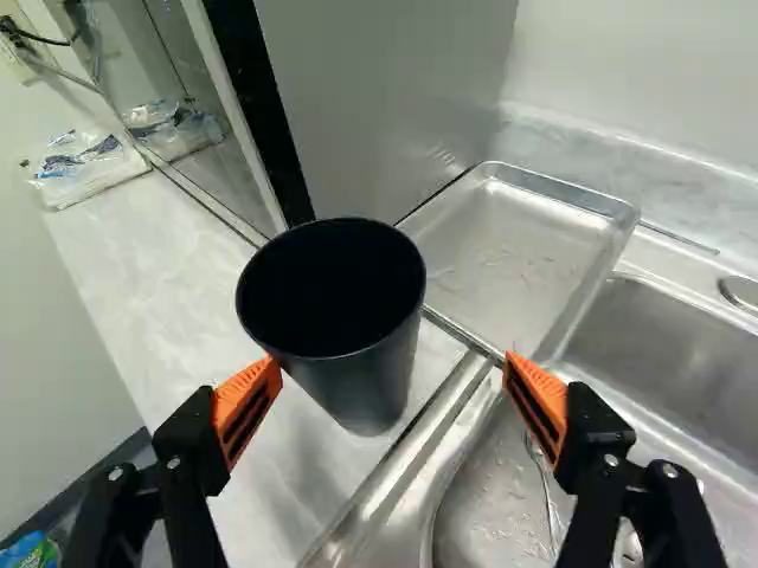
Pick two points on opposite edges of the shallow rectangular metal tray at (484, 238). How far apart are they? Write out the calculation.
True size ≈ 22.4 cm
Endpoints: (422, 206), (593, 295)
Size in pixels = √((593 − 422)² + (295 − 206)²) = 193 px
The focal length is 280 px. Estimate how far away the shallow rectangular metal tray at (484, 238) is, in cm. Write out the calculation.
Distance = focal length × true size / size in pixels = 280 × 22.4 / 193 = 32.5 cm
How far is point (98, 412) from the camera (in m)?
0.769
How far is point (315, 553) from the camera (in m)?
0.184
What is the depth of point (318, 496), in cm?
20.3
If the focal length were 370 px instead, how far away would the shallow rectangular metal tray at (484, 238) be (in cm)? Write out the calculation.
Distance = focal length × true size / size in pixels = 370 × 22.4 / 193 = 42.9 cm
